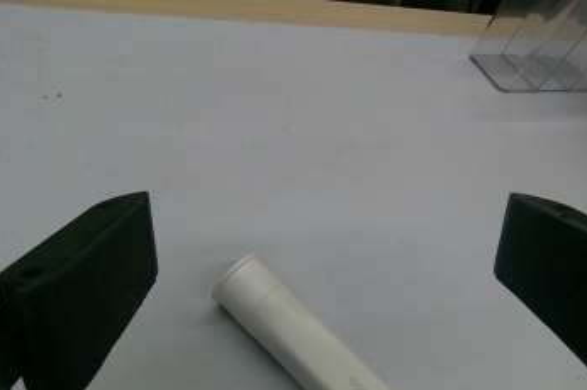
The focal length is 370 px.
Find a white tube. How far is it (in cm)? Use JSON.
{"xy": [297, 339], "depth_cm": 14.5}
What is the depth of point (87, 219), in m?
0.08
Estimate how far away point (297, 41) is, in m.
0.32
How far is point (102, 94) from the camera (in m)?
0.23
